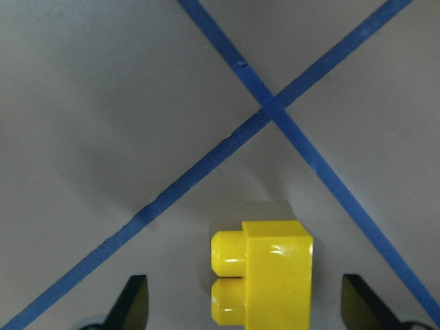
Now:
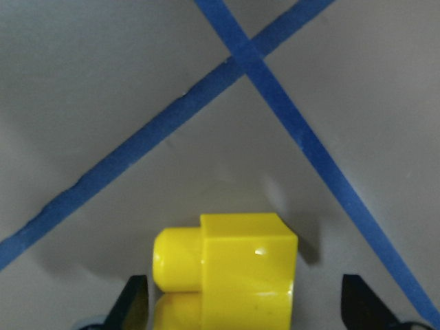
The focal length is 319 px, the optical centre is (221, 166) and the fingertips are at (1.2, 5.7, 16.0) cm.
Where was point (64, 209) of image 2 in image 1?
[147, 217]
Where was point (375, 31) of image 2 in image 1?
[370, 84]
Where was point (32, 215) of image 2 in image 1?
[126, 222]
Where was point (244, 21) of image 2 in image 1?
[270, 84]
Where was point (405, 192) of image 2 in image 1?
[401, 204]
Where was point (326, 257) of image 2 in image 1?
[339, 254]
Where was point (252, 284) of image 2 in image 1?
[281, 272]
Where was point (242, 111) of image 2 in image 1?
[270, 146]
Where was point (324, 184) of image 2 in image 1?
[335, 199]
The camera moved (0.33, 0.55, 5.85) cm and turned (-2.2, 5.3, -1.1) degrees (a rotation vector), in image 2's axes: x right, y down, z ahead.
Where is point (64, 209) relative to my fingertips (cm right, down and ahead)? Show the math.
In image 1: (147, 217)
Lens distortion: small
Corrected for the turn = (147, 217) rotated by (2.2, -5.3, 1.1) degrees = (115, 204)
Disparity in x = 115 − 64 = 51 px
Pixels from centre = 115 − 221 = -106 px
Depth = (focal length × move right − pixels from centre × move ahead) / disparity = (319 × 0.33 − (-106) × 5.85) / 51 = (105.27 − (-620.1)) / 51 = 725.37 / 51 = 14.2 cm
Right of the camera = (x − centre x) × depth / focal length = (64 − 221) × 14.2 / 319 = -7.0 cm
Down from the camera = (y − centre y) × depth / focal length = (209 − 166) × 14.2 / 319 = 1.9 cm
From the fingertips = (right, down, depth) − fingertips = (-7.0, 1.9, 14.2) − (1.2, 5.7, 16.0) = (-8.2, -3.8, -1.8) cm
Is that point where the fingertips would close? no
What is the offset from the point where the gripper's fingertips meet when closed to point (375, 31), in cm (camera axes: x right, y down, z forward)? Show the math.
In image 1: (370, 84)
Lens distortion: small
Corrected for the turn = (370, 84) rotated by (2.2, -5.3, 1.1) degrees = (338, 77)
Disparity in y = 77 − 31 = 46 px
Pixels from centre = 77 − 166 = -89 px
Depth = (focal length × move down − pixels from centre × move ahead) / disparity = (319 × 0.55 − (-89) × 5.85) / 46 = (175.45 − (-520.65)) / 46 = 696.1 / 46 = 15.1 cm
Right of the camera = (x − centre x) × depth / focal length = (375 − 221) × 15.1 / 319 = 7.3 cm
Down from the camera = (y − centre y) × depth / focal length = (31 − 166) × 15.1 / 319 = -6.4 cm
From the fingertips = (right, down, depth) − fingertips = (7.3, -6.4, 15.1) − (1.2, 5.7, 16.0) = (6.1, -12.1, -0.9) cm
Is that point where the fingertips would close? no
